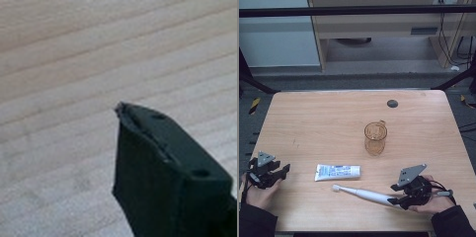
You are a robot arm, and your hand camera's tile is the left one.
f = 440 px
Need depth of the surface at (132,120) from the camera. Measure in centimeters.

10.2 cm.

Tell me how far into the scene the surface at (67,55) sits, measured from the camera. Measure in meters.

0.173 m.

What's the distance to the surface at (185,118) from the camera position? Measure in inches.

6.7 in.

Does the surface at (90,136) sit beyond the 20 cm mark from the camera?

No.

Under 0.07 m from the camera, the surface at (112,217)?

No.

